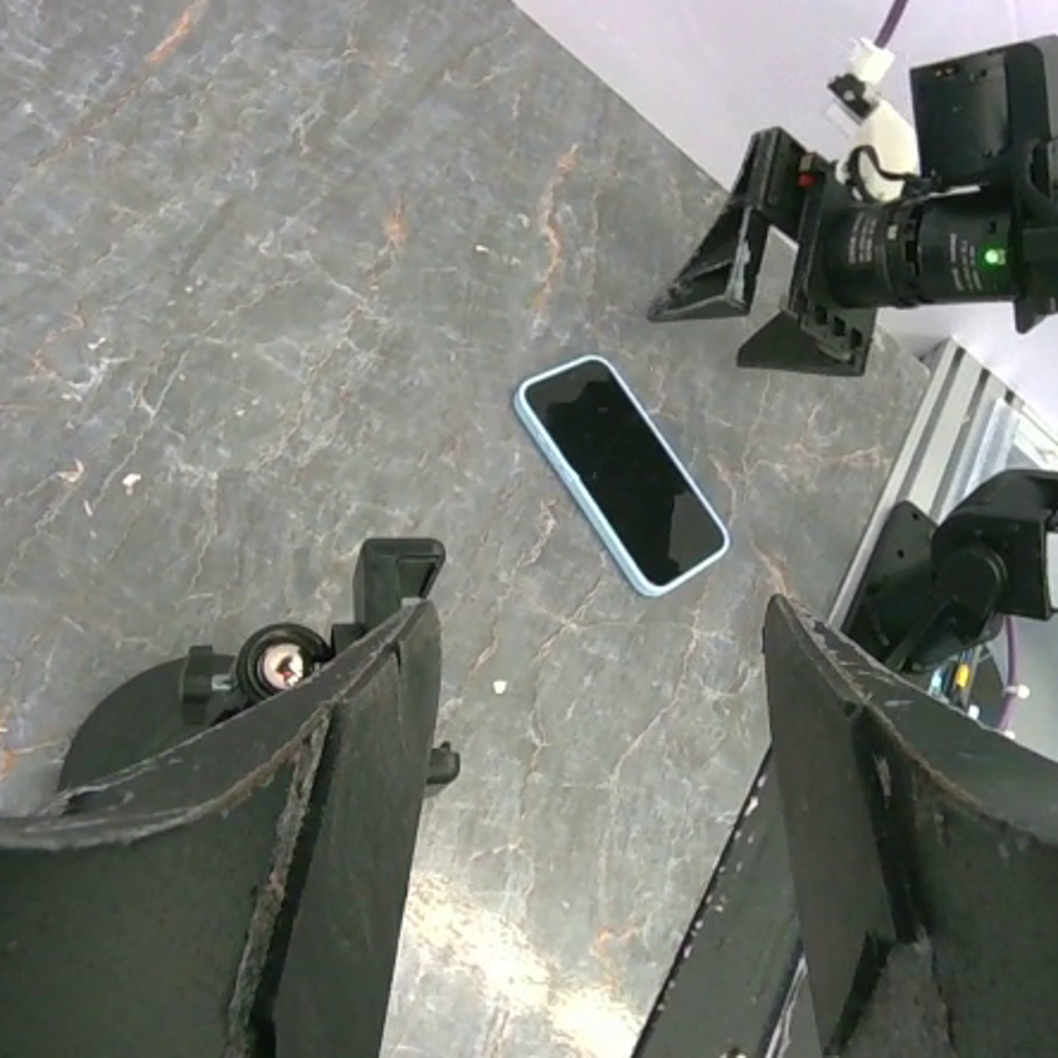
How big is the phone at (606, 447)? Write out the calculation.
Actual span ≈ 15.1 cm
Opposite edges: (554, 370), (692, 576)
Span in the image = sqrt((692 - 554)^2 + (576 - 370)^2) = 248 px
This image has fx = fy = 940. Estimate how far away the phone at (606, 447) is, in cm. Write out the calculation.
Distance = focal length * actual span / span in the image = 940 * 15.1 / 248 = 57.2 cm
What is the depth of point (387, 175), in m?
0.59
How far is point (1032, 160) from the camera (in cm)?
42.0
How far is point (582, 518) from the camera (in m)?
0.55
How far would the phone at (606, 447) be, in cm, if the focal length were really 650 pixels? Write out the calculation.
Distance = focal length * actual span / span in the image = 650 * 15.1 / 248 = 39.6 cm
